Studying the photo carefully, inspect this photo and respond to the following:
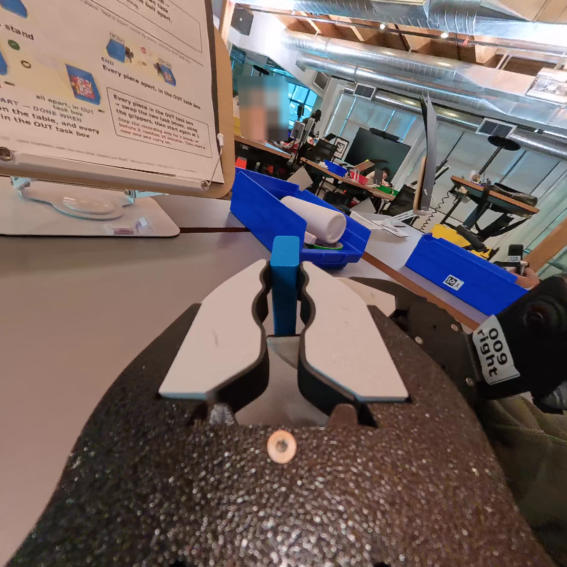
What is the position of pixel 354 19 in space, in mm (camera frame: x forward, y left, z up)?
(4446, -1327, 4932)

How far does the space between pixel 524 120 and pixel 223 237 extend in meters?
6.71

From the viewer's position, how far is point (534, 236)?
15.299 ft

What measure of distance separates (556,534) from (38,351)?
1.383 ft

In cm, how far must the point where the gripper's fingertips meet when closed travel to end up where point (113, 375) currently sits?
16.6

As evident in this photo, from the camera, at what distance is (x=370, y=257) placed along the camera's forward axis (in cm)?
69.5

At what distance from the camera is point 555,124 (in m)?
4.02

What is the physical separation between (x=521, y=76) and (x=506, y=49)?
71.9cm

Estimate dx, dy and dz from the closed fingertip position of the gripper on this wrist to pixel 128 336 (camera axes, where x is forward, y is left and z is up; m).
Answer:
(0.080, 0.145, -0.060)

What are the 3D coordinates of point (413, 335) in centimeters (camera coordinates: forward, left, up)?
(17.1, -9.3, -3.7)

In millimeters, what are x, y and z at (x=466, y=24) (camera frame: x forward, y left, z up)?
(2604, -2003, 2840)

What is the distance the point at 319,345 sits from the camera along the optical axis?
0.08 meters

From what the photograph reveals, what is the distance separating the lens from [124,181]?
0.27 metres

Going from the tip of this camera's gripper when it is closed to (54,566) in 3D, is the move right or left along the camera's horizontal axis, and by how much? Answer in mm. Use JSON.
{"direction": "left", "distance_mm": 34}

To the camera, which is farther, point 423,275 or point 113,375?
point 423,275

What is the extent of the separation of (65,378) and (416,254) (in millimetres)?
789

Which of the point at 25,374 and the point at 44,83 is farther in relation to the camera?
the point at 44,83

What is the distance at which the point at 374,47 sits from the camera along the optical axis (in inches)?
191.52

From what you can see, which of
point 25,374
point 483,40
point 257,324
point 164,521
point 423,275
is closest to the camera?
point 164,521

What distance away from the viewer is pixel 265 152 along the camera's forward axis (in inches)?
81.96

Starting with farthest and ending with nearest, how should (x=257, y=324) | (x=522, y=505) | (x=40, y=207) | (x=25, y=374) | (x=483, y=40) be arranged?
(x=483, y=40)
(x=40, y=207)
(x=522, y=505)
(x=25, y=374)
(x=257, y=324)

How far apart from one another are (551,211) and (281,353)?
22.953 feet

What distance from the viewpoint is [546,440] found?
0.20m

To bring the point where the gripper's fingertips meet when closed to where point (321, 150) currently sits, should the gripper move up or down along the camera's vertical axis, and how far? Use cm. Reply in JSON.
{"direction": "up", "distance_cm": 229.5}

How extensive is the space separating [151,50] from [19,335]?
1.084 feet

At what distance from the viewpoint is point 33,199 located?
0.33 m

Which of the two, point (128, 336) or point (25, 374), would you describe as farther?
point (128, 336)
